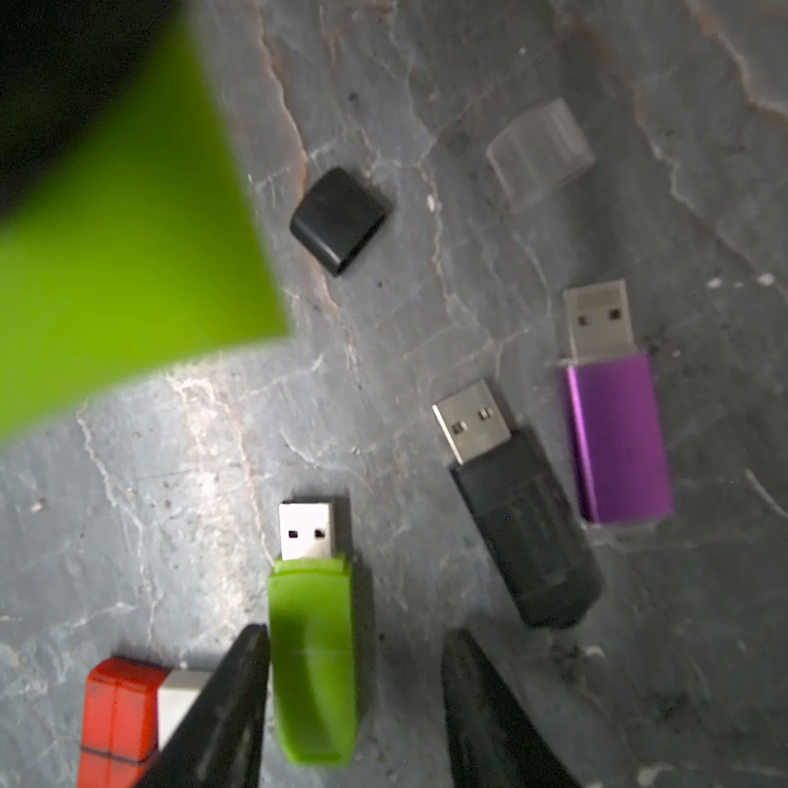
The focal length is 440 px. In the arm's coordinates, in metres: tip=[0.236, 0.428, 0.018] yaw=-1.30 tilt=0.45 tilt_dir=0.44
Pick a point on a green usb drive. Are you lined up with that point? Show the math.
Green usb drive: at (313, 649)
Spot straight below the gripper: (364, 646)
Error right in the image ≈ -0.010 m
Error up in the image ≈ 0.000 m
Image right, in the arm's axes = (cos(yaw), sin(yaw)) = (cos(-1.30), sin(-1.30)) = (0.267, -0.964)
Image up, in the arm's axes = (-sin(yaw), cos(yaw)) = (0.964, 0.267)
Move = error right · image right + error up · image up = -0.010 · (0.267, -0.964) + 0.000 · (0.964, 0.267) = (-0.003, 0.010) m
New position = tip + move = (0.236, 0.428) + (-0.003, 0.010) = (0.233, 0.438) m
Length of the move = √((-0.003)² + 0.010²) = 0.010 m
Lined up (within 0.02 m)? 0.010 < 0.02, so yes
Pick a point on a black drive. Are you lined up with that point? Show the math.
Black drive: at (517, 505)
Spot straight below the gripper: (364, 646)
Error right in the image ≈ 0.032 m
Error up in the image ≈ 0.029 m
Image right, in the arm's axes = (cos(yaw), sin(yaw)) = (cos(-1.30), sin(-1.30)) = (0.267, -0.964)
Image up, in the arm's axes = (-sin(yaw), cos(yaw)) = (0.964, 0.267)
Move = error right · image right + error up · image up = 0.032 · (0.267, -0.964) + 0.029 · (0.964, 0.267) = (0.037, -0.023) m
New position = tip + move = (0.236, 0.428) + (0.037, -0.023) = (0.273, 0.405) m
Length of the move = √(0.037² + (-0.023)²) = 0.044 m
Lined up (within 0.02 m)? 0.044 ≥ 0.02, so no
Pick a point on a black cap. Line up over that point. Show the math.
Black cap: at (339, 218)
Spot straight below the gripper: (364, 646)
Error right in the image ≈ -0.006 m
Error up in the image ≈ 0.085 m
Image right, in the arm's axes = (cos(yaw), sin(yaw)) = (cos(-1.30), sin(-1.30)) = (0.267, -0.964)
Image up, in the arm's axes = (-sin(yaw), cos(yaw)) = (0.964, 0.267)
Move = error right · image right + error up · image up = -0.006 · (0.267, -0.964) + 0.085 · (0.964, 0.267) = (0.080, 0.028) m
New position = tip + move = (0.236, 0.428) + (0.080, 0.028) = (0.316, 0.456) m
Length of the move = √(0.080² + 0.028²) = 0.085 m
Lined up already (within 0.02 m)? 0.085 ≥ 0.02, so no
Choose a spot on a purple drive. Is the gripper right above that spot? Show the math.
Purple drive: at (617, 437)
Spot straight below the gripper: (364, 646)
Error right in the image ≈ 0.051 m
Error up in the image ≈ 0.043 m
Image right, in the arm's axes = (cos(yaw), sin(yaw)) = (cos(-1.30), sin(-1.30)) = (0.267, -0.964)
Image up, in the arm's axes = (-sin(yaw), cos(yaw)) = (0.964, 0.267)
Move = error right · image right + error up · image up = 0.051 · (0.267, -0.964) + 0.043 · (0.964, 0.267) = (0.055, -0.038) m
New position = tip + move = (0.236, 0.428) + (0.055, -0.038) = (0.291, 0.390) m
Length of the move = √(0.055² + (-0.038)²) = 0.067 m
Lined up (within 0.02 m)? 0.067 ≥ 0.02, so no
